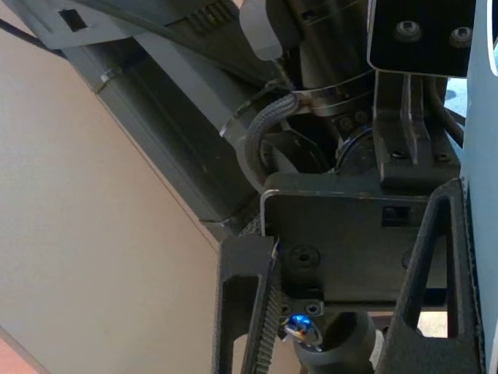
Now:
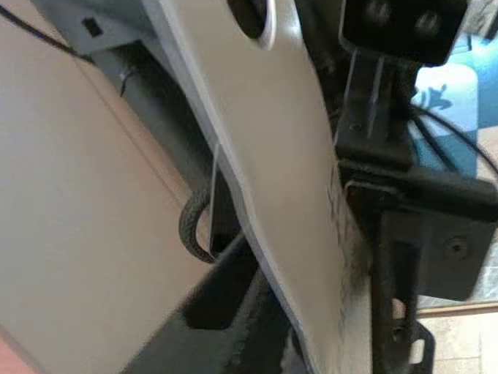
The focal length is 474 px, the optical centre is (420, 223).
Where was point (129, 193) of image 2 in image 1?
[128, 189]
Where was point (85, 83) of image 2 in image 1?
[81, 80]
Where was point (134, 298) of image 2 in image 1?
[135, 294]
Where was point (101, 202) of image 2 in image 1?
[99, 199]
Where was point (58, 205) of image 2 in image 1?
[56, 202]
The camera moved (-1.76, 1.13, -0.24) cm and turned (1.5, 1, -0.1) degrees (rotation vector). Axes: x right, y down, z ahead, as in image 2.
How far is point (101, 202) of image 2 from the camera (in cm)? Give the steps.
Same point in image 1: (99, 199)
Lens distortion: small
Corrected for the turn = (99, 199) rotated by (-1.5, -1, 0.1) degrees = (87, 211)
Parallax in x = 87 - 101 = -14 px
Pixels from centre = 87 - 420 = -333 px
Depth = (focal length × move right - pixels from centre × move ahead) / parallax = (474 × (-1.76) - (-333) × (-0.24)) / (-14) = (-834.24 - 79.92) / (-14) = -914.16 / (-14) = 65.3 cm
